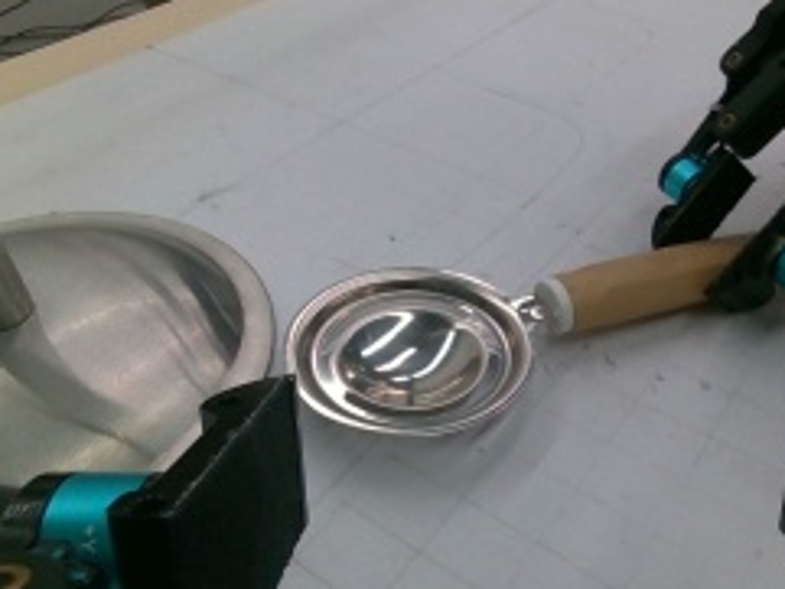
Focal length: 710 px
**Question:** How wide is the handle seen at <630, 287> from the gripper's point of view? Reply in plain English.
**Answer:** Something like 1.9 centimeters.

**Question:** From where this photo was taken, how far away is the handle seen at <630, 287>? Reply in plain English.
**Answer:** 22.4 centimeters, roughly.

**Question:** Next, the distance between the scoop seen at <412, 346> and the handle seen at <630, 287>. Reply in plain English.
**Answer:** Roughly 7.2 centimeters in a straight line.

